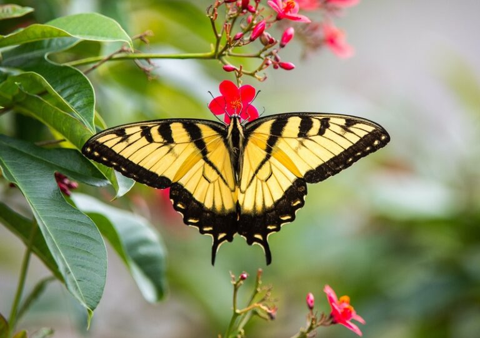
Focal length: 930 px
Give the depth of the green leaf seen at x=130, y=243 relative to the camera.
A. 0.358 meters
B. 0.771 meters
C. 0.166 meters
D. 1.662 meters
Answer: A
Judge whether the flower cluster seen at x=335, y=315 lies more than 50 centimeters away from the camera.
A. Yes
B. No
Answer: B
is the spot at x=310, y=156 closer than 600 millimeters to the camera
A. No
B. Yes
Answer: B
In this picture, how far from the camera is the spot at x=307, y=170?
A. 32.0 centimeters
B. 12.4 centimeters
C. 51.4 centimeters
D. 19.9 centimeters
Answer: A
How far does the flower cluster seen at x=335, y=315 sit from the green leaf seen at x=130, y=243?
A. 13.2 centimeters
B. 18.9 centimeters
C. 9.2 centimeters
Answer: C
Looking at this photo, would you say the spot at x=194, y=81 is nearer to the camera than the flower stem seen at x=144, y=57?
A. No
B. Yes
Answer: A
